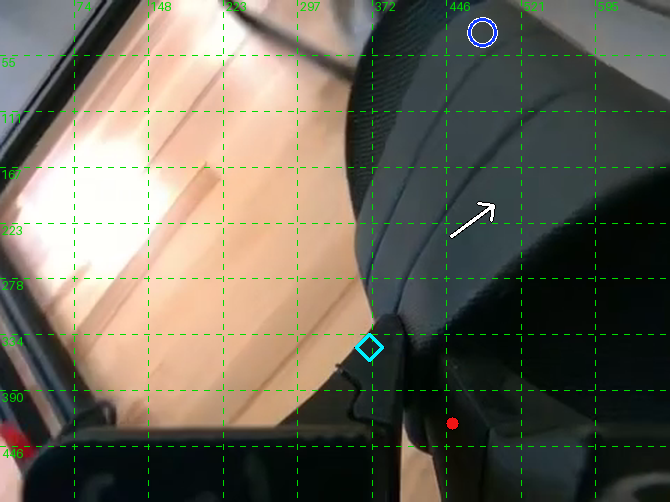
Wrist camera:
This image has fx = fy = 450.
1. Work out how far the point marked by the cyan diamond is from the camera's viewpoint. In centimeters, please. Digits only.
8.6
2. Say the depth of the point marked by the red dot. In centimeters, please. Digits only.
6.9
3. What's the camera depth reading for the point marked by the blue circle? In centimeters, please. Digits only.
11.4
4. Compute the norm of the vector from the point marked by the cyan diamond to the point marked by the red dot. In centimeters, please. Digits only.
2.2
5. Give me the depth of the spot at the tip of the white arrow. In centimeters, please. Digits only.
8.9
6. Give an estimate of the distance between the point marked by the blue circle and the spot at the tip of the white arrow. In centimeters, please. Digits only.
5.3
